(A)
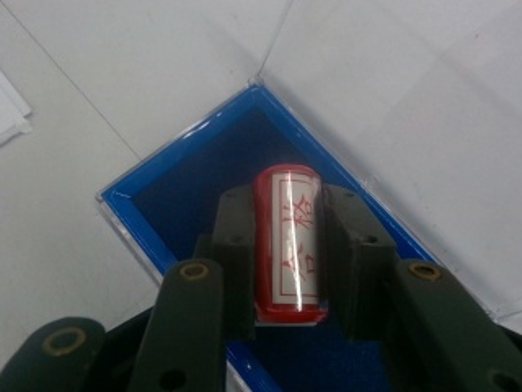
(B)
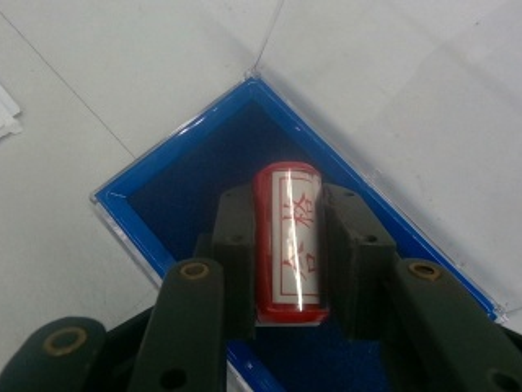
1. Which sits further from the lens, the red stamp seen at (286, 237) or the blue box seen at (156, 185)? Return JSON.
{"value": "blue box"}
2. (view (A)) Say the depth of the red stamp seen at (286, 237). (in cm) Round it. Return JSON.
{"value_cm": 9}
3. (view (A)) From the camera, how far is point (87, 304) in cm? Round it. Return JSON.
{"value_cm": 14}
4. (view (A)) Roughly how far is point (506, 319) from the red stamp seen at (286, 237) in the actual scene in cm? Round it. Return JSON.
{"value_cm": 12}
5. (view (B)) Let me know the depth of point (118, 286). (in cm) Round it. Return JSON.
{"value_cm": 14}
